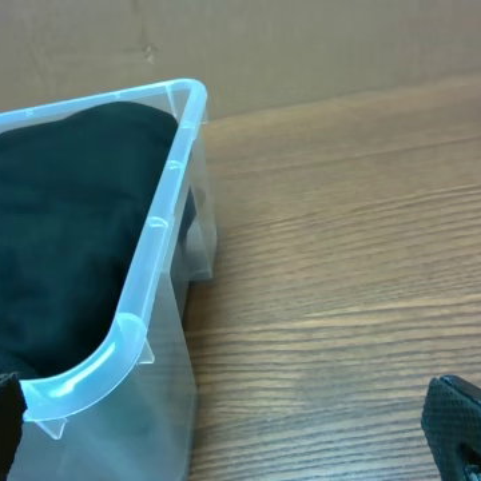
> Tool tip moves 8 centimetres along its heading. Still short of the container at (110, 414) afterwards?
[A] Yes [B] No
[B] No
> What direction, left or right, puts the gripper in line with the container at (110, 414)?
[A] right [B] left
[B] left
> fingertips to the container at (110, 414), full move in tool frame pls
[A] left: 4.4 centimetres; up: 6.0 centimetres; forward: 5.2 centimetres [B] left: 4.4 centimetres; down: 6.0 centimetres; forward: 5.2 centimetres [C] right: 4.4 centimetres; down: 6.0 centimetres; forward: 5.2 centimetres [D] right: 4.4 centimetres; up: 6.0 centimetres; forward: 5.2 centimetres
[B] left: 4.4 centimetres; down: 6.0 centimetres; forward: 5.2 centimetres
